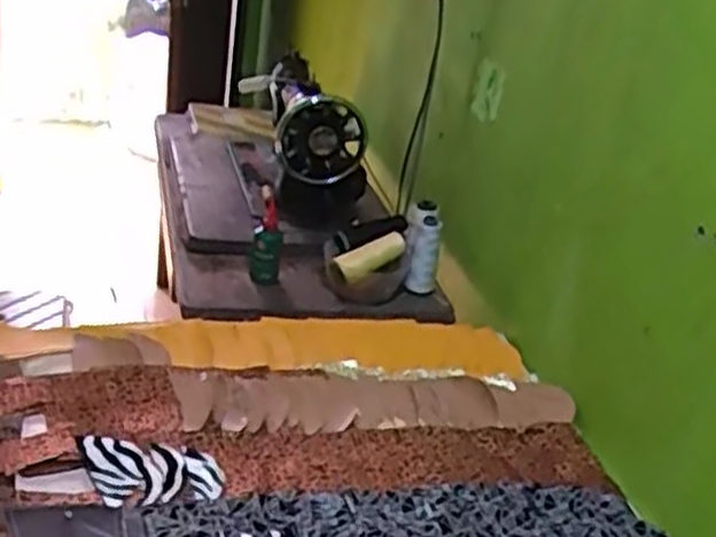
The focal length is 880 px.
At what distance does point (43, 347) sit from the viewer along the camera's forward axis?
102.3cm

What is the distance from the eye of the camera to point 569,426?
1019 millimetres

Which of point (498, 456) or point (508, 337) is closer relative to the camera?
point (498, 456)

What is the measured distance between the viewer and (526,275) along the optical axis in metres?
1.228

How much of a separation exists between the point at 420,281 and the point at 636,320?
1.424 feet

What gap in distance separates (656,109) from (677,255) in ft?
0.515

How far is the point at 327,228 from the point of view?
1505 millimetres

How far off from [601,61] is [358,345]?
0.461 metres

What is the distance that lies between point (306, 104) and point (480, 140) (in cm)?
29.3

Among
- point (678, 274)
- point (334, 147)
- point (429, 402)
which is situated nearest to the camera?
point (678, 274)

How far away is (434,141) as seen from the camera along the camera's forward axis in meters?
1.576

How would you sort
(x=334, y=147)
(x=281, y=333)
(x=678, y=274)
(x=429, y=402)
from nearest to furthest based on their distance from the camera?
(x=678, y=274), (x=429, y=402), (x=281, y=333), (x=334, y=147)

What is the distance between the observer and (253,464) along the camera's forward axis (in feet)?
2.918

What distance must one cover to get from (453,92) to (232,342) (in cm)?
63.2

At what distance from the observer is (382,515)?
830 millimetres

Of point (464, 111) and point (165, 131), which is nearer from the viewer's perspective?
point (464, 111)

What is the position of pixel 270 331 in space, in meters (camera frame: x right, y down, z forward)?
(-0.114, 0.081, 1.128)

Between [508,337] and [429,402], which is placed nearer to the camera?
[429,402]

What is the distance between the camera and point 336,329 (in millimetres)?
1155

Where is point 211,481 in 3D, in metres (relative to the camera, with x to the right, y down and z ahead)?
(-0.144, 0.210, 0.858)

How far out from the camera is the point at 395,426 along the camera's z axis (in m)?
0.981

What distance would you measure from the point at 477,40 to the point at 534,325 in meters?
0.476

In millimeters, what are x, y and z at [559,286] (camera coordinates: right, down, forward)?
(256, 23, 1125)
